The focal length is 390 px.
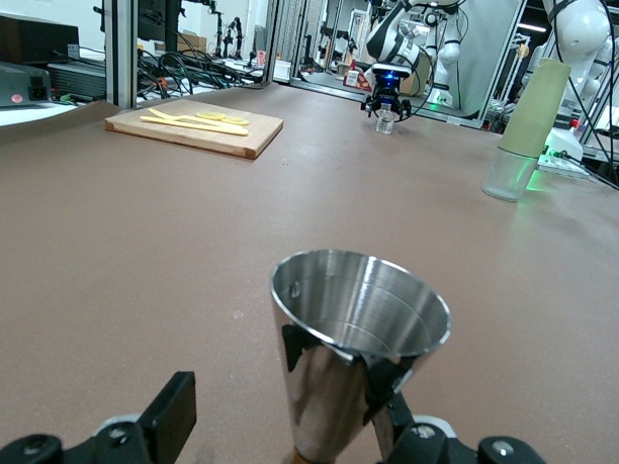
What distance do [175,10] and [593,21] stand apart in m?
1.21

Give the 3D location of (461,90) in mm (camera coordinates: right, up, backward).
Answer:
(1093, 1016, -2815)

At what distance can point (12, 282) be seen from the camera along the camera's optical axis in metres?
0.25

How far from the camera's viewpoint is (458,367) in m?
0.26

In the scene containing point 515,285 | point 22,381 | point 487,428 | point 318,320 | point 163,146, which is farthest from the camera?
point 163,146

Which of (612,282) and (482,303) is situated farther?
(612,282)

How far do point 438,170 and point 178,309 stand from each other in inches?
27.32

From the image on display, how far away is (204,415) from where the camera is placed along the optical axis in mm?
190

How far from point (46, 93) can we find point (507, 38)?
2343 millimetres

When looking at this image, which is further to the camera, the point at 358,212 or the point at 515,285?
the point at 358,212

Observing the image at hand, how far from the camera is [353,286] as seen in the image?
0.12m

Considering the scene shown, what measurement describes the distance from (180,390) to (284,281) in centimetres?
6.5

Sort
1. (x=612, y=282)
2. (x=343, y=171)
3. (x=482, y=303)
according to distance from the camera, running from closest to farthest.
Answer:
(x=482, y=303), (x=612, y=282), (x=343, y=171)

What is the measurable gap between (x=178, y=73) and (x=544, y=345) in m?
1.26

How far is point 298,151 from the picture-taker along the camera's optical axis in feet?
2.39

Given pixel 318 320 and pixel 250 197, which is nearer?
pixel 318 320

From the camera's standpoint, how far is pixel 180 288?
0.918ft

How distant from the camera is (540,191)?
83.6 cm

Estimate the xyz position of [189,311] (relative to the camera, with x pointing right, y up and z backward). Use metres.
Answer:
(-0.079, -0.053, -0.259)

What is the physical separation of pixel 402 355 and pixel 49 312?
23.0 centimetres

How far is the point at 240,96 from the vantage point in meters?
1.24

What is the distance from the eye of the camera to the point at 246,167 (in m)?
0.57

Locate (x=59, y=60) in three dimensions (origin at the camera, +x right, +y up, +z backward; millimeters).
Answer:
(-490, 336, -767)
